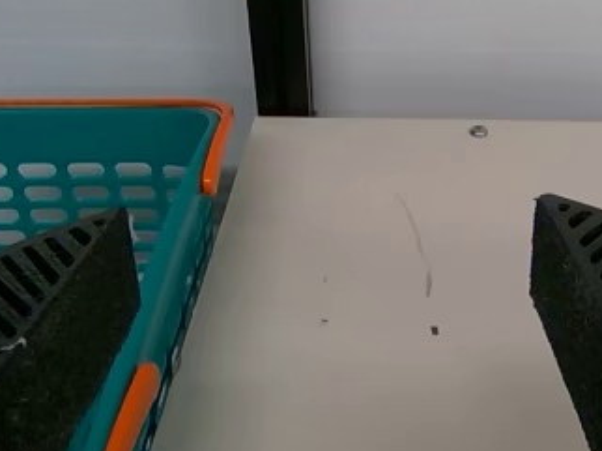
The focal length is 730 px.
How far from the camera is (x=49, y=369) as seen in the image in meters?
0.106

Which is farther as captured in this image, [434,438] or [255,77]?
[255,77]

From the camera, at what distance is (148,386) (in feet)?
0.983

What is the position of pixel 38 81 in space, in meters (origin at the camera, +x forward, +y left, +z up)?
(0.624, 0.213, 0.118)

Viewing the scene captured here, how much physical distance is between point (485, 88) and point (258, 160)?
0.197m

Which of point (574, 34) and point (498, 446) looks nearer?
point (498, 446)

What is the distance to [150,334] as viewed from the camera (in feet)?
1.063

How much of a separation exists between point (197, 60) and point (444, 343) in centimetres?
32.6

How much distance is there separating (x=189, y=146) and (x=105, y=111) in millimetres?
63

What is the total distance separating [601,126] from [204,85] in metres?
0.318

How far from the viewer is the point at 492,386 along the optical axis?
1.191 feet

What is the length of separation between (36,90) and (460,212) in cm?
37.4

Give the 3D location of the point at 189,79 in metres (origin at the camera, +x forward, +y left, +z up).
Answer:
(0.607, 0.089, 0.119)

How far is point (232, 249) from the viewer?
0.457 metres

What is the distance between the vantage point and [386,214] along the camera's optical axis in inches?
18.59

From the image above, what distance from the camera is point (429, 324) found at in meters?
0.398

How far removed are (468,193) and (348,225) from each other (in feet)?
0.281

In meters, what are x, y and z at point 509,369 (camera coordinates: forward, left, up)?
(0.370, -0.108, -0.075)

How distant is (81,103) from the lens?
518mm

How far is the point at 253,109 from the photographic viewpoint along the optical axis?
607 millimetres

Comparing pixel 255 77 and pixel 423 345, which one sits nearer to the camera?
pixel 423 345
